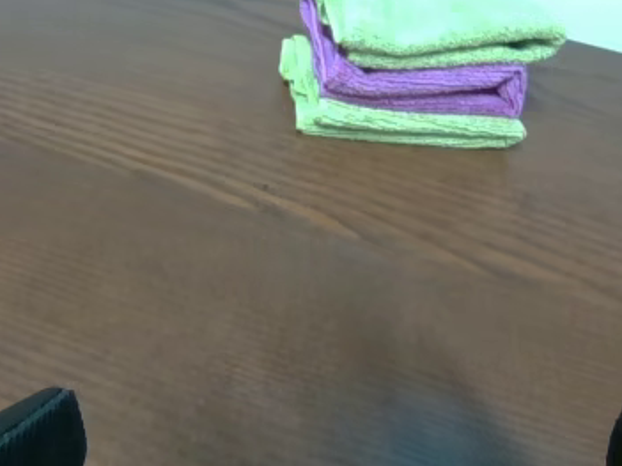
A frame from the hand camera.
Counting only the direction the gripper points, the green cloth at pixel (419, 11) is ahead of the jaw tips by 12 inches.
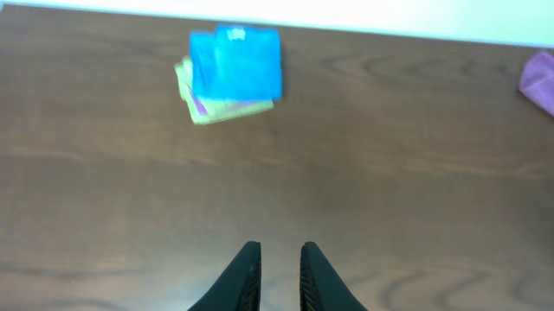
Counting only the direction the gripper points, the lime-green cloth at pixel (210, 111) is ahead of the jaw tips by 16 inches.
